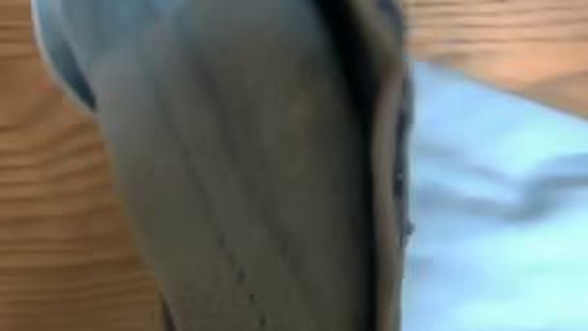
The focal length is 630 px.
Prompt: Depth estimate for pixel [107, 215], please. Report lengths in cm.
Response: Roughly 25.5 cm from the viewpoint.

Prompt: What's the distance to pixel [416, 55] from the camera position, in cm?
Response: It's about 23.5 cm away.

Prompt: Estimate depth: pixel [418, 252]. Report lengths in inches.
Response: Roughly 9.5 in from the viewpoint.

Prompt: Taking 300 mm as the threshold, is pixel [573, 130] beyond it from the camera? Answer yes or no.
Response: no

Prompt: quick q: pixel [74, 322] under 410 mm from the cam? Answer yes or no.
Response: yes

